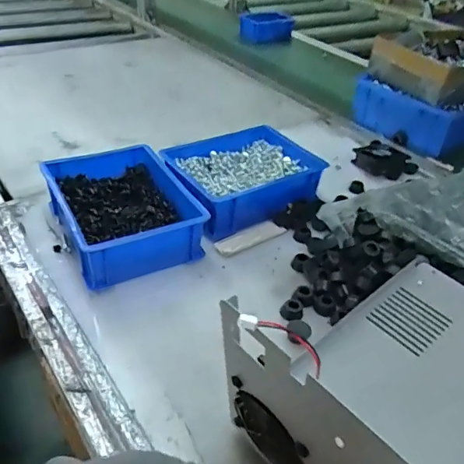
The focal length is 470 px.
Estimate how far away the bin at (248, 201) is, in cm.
66.5
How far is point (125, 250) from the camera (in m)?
0.548
